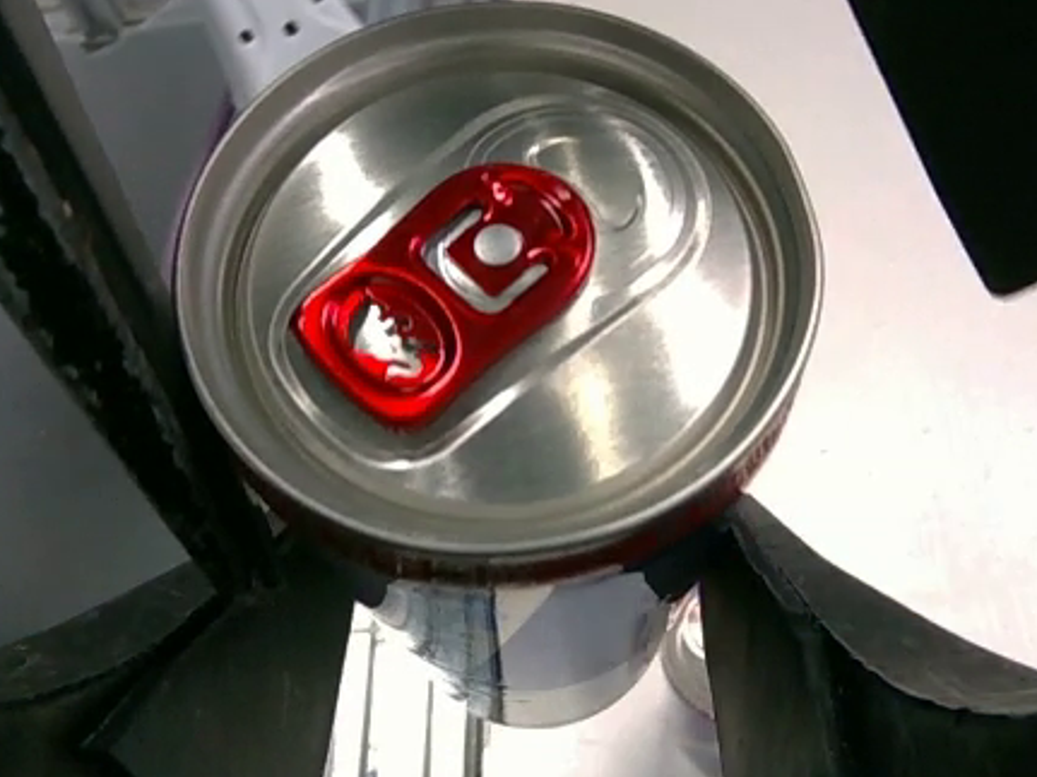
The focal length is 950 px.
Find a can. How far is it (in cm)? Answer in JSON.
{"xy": [496, 292], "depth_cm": 7.3}
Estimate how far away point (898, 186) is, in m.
0.543
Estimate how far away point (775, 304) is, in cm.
7.5
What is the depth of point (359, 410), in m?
0.071
